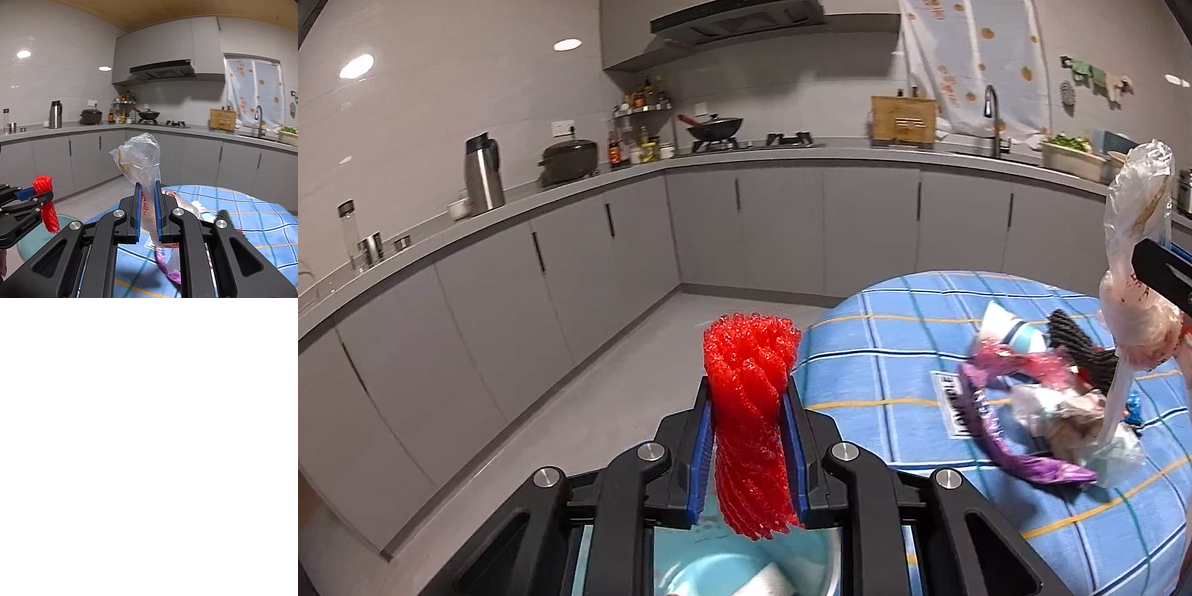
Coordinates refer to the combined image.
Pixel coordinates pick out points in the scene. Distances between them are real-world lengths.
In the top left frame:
[INFO] est. distance point <211, 127> to point <118, 170>: 1.39 m
[INFO] point <118, 170> distance to camera: 1.94 m
[INFO] straight-line distance point <151, 41> to point <191, 123>: 1.41 m
[INFO] distance between point <206, 90> and point <179, 76>: 0.46 m
[INFO] point <191, 123> z-depth: 1.97 m
